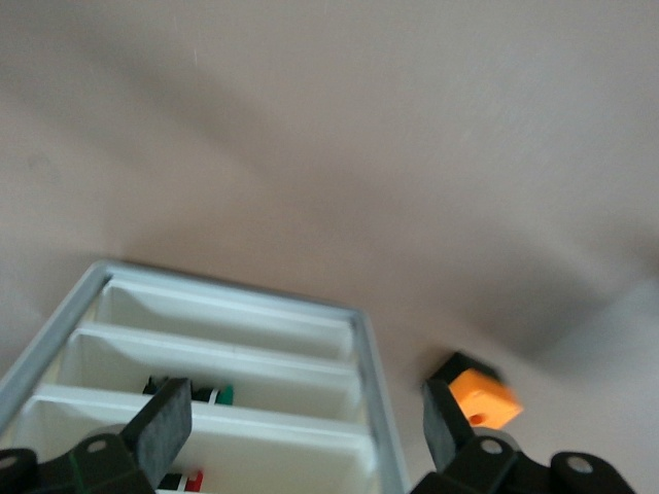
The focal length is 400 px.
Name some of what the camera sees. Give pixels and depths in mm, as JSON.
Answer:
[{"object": "drawer", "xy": [205, 355], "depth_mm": 353}]

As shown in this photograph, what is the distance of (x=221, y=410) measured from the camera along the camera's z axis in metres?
0.30

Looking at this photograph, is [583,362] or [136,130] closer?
[136,130]

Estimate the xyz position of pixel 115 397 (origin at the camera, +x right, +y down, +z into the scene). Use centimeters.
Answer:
(-15.7, 10.6, 28.6)

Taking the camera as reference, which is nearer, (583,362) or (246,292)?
(246,292)

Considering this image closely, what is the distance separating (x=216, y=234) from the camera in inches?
15.65

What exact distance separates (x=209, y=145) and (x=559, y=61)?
306 mm

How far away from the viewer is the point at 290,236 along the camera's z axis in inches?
15.85

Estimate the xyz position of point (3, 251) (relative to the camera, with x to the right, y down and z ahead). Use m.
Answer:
(-0.331, 0.000, 0.397)

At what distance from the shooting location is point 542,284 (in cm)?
44.6

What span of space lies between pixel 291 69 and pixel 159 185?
0.530 feet

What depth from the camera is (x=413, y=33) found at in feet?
1.03

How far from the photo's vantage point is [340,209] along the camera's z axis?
1.280ft

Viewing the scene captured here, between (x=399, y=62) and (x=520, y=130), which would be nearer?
(x=399, y=62)

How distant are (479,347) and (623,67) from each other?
32.2cm

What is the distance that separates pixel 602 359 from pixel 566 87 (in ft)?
1.19

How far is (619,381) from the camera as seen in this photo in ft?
1.75

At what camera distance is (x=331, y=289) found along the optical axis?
43.8 centimetres
